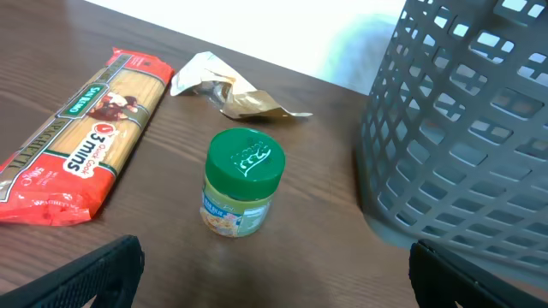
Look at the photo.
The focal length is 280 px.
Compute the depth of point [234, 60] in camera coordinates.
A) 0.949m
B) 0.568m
B
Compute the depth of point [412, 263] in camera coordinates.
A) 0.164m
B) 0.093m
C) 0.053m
B
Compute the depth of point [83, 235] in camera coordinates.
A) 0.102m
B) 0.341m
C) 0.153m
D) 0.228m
D
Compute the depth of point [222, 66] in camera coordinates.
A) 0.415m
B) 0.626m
A
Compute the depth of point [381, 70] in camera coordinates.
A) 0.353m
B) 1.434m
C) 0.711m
A
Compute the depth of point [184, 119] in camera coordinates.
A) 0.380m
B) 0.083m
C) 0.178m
A
